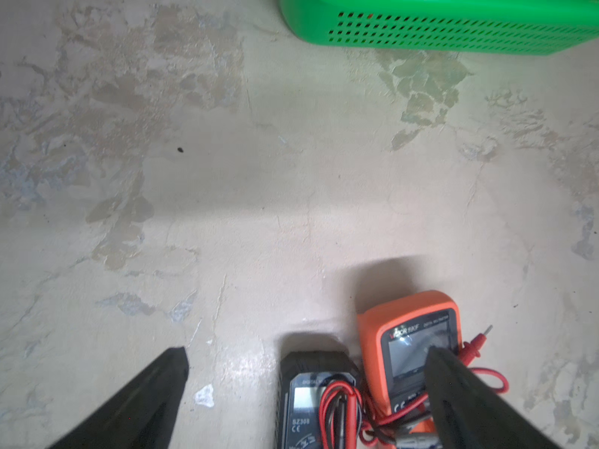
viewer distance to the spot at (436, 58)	239mm
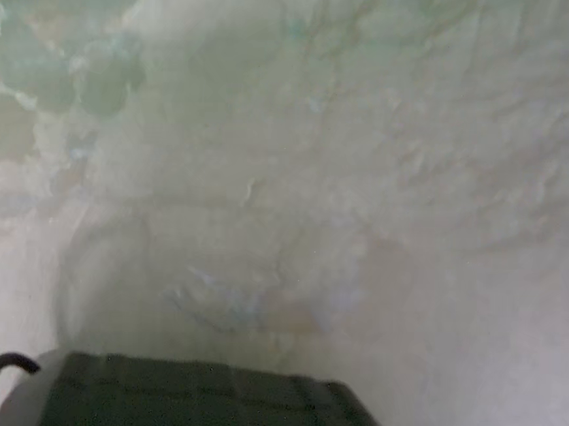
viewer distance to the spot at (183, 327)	103mm
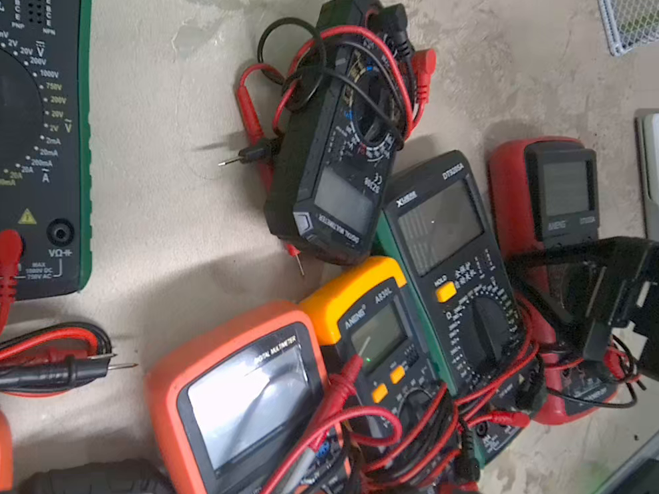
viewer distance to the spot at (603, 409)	438mm
